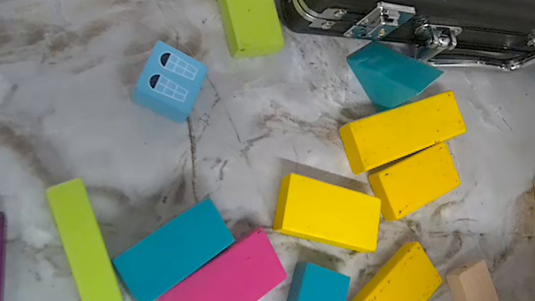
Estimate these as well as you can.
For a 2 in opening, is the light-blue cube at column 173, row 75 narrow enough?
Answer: Yes
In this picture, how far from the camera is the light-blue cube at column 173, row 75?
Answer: 0.247 m
